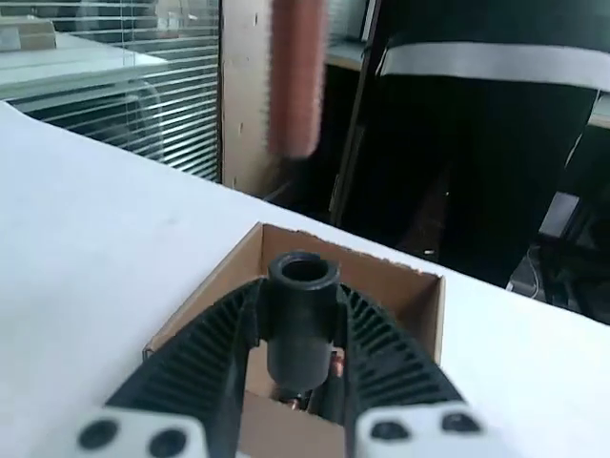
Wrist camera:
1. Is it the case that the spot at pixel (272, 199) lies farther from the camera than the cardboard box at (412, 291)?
yes
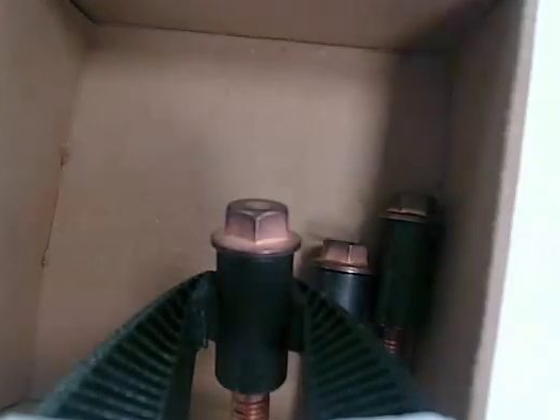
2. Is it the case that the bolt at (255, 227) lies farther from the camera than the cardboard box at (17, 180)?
no
